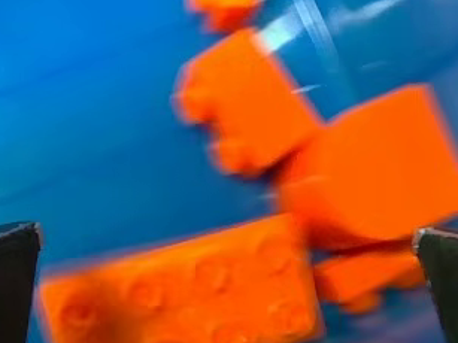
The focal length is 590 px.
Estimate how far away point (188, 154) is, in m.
0.143
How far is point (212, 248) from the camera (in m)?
0.123
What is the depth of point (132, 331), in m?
0.116
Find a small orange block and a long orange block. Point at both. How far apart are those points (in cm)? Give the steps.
Small orange block: at (236, 91), depth ≈ 13.5 cm
Long orange block: at (379, 175), depth ≈ 12.4 cm
Gap in the image plane ≈ 3.5 cm
Depth gap = 13.5 - 12.4 = 1.1 cm
Total distance = √(gap in the image plane² + depth gap²) = √(3.5² + 1.1²) = 3.7 cm
